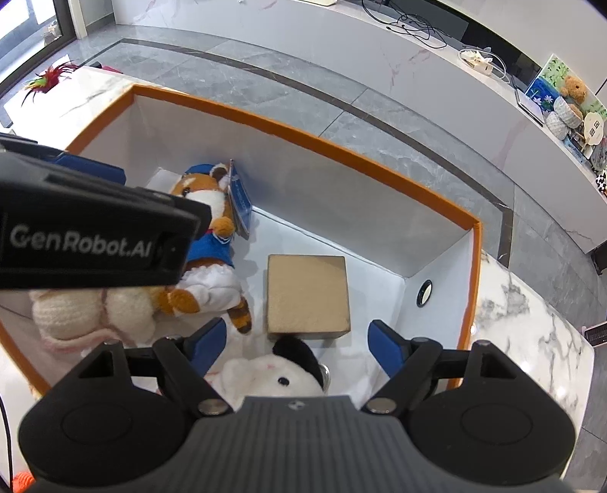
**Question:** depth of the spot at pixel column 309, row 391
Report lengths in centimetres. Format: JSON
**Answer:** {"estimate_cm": 15.8}

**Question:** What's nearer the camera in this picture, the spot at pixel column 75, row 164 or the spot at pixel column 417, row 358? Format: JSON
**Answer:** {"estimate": "spot at pixel column 417, row 358"}

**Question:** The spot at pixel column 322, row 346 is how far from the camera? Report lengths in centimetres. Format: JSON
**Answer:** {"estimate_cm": 22.7}

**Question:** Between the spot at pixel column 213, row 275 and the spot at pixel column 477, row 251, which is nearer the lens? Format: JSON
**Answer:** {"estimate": "spot at pixel column 477, row 251"}

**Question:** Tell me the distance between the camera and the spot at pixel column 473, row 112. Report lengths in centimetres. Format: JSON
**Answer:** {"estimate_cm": 91.6}

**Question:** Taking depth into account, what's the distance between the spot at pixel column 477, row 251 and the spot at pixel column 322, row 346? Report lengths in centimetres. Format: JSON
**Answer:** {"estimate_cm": 14.2}

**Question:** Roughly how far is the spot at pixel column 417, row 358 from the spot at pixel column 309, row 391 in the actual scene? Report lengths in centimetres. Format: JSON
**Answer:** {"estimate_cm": 10.1}

